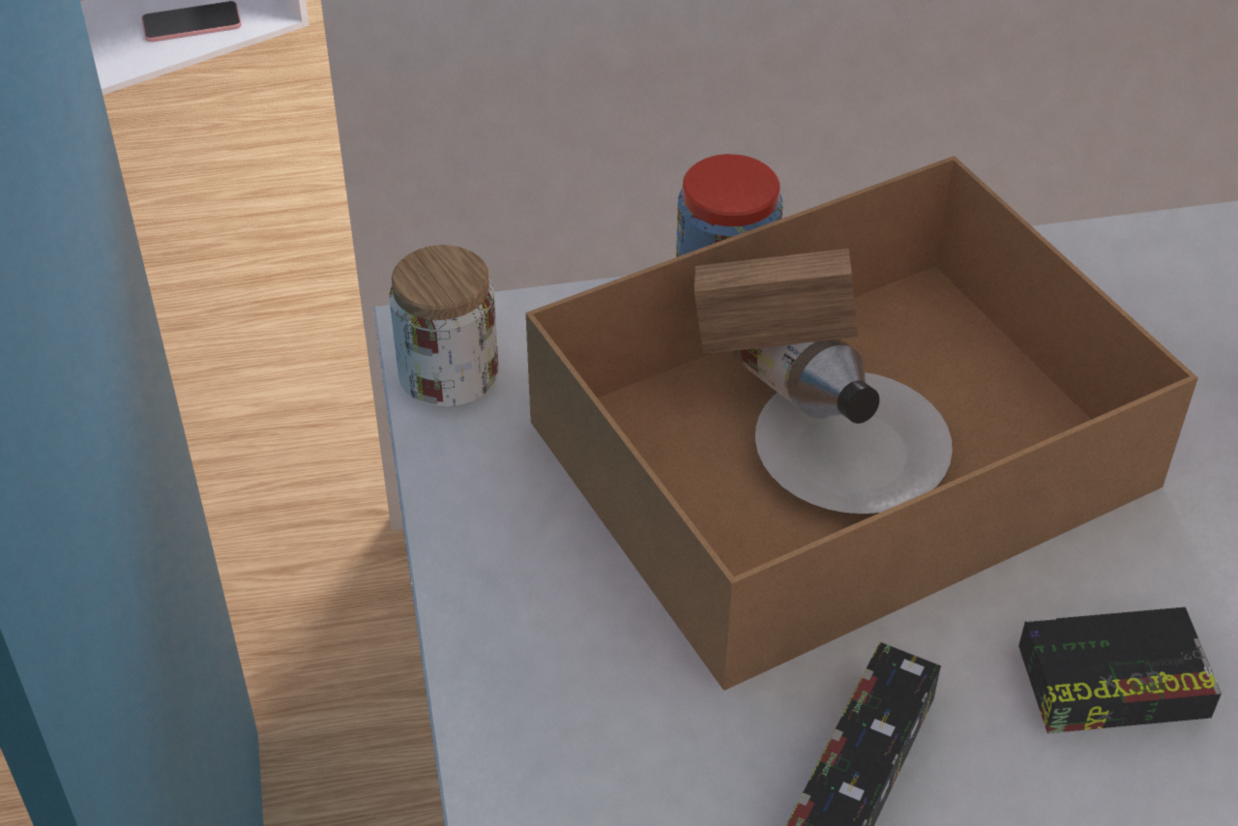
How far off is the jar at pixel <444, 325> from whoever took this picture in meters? 1.42 m
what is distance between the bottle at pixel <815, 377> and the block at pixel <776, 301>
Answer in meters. 0.07 m
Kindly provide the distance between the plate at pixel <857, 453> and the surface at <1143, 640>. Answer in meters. 0.27 m
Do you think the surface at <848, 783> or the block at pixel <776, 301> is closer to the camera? the surface at <848, 783>
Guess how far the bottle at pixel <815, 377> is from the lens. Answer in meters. 1.39 m
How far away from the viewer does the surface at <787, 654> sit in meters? 1.30 m
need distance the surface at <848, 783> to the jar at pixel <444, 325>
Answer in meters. 0.48 m
